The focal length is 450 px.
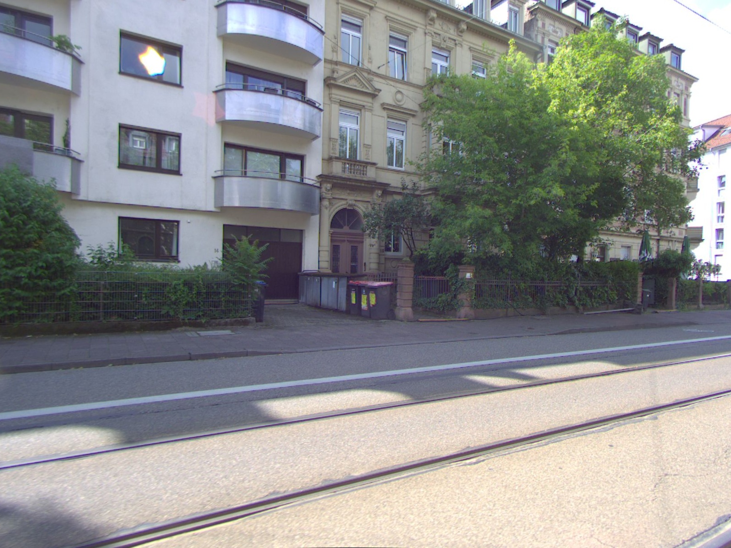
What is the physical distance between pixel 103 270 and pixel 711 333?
15.6 meters

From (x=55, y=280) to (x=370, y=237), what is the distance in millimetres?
12515

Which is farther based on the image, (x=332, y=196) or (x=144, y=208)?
(x=332, y=196)

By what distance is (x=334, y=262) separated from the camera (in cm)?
2221

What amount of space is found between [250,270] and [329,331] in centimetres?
250

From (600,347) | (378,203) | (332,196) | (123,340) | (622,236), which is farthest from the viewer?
(622,236)

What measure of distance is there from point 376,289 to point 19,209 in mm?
8564

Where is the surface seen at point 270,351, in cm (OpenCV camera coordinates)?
(-176, 139, 831)

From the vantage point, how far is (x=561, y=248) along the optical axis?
59.0ft

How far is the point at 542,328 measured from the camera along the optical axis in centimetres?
1289

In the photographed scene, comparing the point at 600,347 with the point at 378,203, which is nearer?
the point at 600,347

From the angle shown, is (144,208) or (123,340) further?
(144,208)

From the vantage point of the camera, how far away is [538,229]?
53.8ft

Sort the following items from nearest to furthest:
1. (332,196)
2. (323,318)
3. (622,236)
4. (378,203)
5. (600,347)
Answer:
(600,347) < (323,318) < (332,196) < (378,203) < (622,236)

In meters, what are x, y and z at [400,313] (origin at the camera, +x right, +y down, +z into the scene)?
(1.04, 1.10, 13.26)

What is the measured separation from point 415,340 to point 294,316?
430 centimetres

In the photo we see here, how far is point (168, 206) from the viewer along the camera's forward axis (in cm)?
1530

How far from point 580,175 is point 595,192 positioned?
910 millimetres

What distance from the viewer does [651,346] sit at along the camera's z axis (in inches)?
390

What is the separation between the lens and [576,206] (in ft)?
56.2

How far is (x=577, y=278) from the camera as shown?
18.2 m

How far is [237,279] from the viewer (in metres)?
11.0

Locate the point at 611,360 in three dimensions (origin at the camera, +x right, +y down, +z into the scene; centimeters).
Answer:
(439, 149, 812)
